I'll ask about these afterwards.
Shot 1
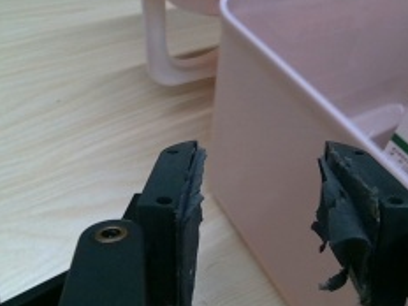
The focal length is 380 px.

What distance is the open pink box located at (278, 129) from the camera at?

About 15.3 cm.

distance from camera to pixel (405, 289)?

About 7.6 cm.

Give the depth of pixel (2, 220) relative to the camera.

About 23.1 cm.

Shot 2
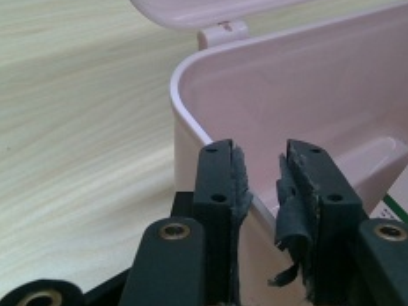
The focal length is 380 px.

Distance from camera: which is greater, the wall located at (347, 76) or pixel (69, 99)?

Pixel (69, 99).

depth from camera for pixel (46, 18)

About 37.6 cm.

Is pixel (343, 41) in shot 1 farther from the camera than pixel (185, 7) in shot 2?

Yes.

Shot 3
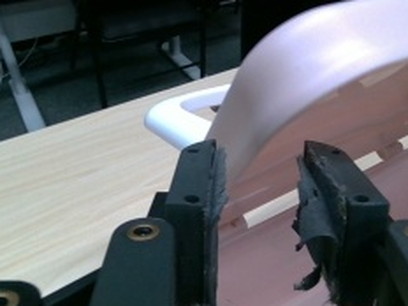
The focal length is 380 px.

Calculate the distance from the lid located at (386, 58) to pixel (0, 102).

About 184.8 cm.

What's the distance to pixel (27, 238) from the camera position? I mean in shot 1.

About 22.4 cm.

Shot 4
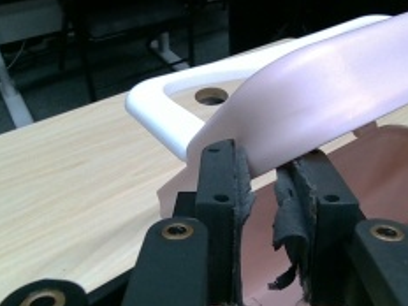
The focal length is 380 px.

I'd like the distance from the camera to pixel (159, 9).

About 136.3 cm.

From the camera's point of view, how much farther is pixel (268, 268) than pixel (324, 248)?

About 25.1 cm.

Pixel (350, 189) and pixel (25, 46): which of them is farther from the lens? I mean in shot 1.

Pixel (25, 46).

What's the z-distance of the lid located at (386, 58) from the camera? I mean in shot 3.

About 8.7 cm.

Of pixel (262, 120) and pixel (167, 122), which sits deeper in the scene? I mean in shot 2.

Pixel (167, 122).

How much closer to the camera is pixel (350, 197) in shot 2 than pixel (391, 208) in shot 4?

25.9 cm.

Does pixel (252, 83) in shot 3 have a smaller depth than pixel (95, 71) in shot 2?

Yes.

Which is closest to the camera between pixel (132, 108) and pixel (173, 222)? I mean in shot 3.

Pixel (173, 222).

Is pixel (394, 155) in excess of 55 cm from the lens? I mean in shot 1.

No.

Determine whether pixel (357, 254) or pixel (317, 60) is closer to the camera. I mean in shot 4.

Pixel (357, 254).

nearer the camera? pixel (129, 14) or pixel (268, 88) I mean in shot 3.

Pixel (268, 88).

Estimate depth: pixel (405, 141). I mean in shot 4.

About 29.5 cm.

